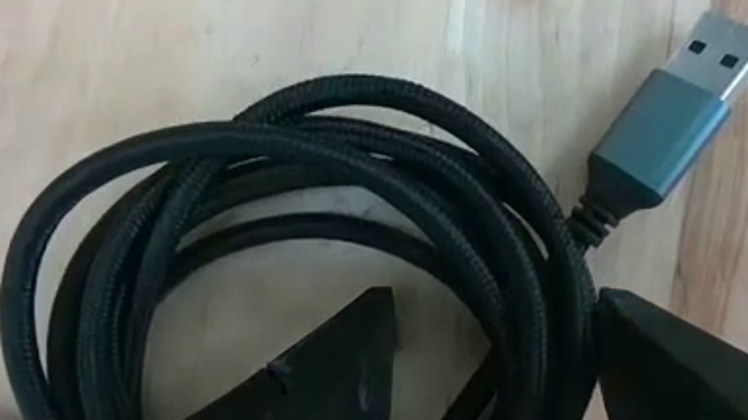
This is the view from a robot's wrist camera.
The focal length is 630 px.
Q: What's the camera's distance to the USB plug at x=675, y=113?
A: ~10.1cm
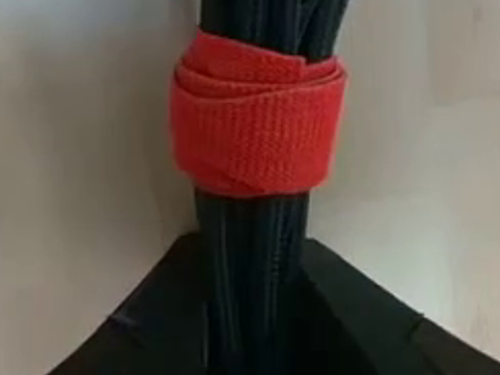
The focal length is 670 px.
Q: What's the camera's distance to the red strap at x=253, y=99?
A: ~7.9cm
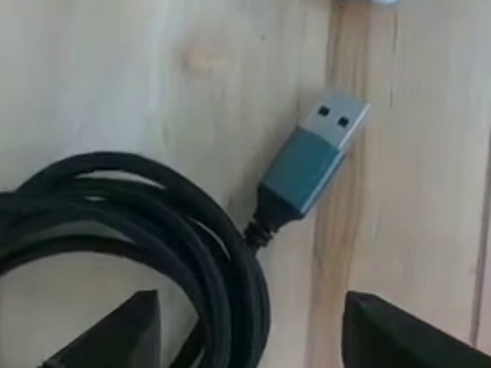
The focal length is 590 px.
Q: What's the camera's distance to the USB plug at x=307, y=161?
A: ~14.0cm
